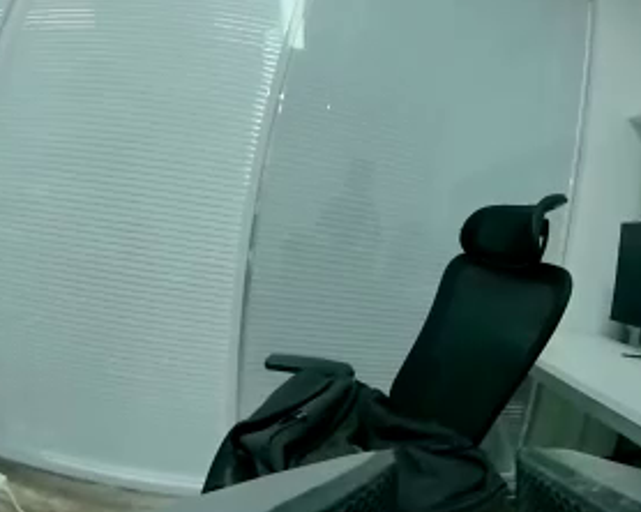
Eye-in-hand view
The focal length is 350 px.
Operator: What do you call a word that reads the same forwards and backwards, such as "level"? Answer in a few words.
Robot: A palindrome
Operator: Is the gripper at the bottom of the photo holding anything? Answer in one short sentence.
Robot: No, the gripper doesn't appear to be holding anything.
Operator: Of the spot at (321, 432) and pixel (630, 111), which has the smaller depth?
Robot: spot at (321, 432)
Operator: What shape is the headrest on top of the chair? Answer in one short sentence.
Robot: The headrest is a rounded, roughly oval shape.
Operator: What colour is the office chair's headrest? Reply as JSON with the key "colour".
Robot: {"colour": "black"}
